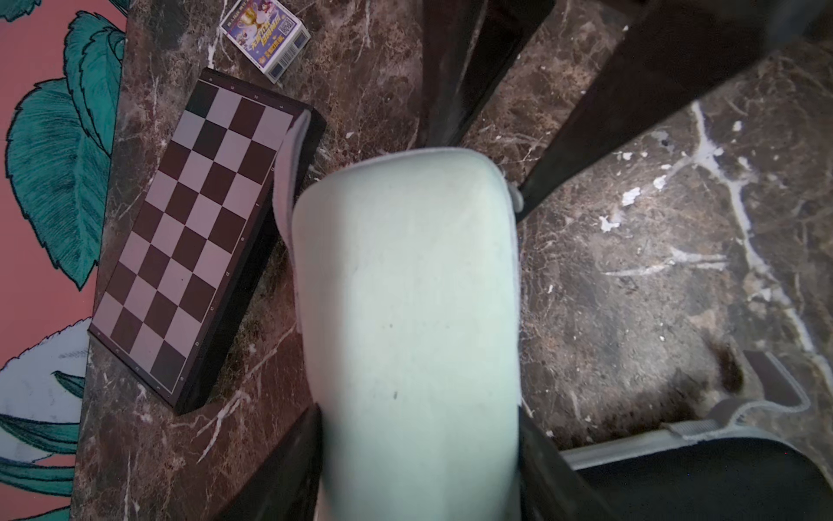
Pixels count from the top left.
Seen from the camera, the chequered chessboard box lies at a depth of 27.4cm.
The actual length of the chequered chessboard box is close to 28.0cm.
